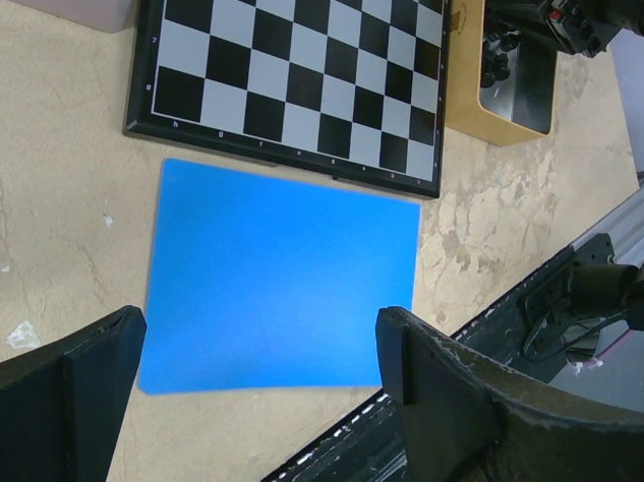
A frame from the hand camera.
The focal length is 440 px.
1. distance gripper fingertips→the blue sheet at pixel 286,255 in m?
0.191 m.
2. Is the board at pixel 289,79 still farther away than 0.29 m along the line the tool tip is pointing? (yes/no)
No.
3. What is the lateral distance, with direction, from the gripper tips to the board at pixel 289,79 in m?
0.009 m to the right.
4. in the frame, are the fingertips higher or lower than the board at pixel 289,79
Lower.
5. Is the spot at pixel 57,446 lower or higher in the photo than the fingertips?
Lower.
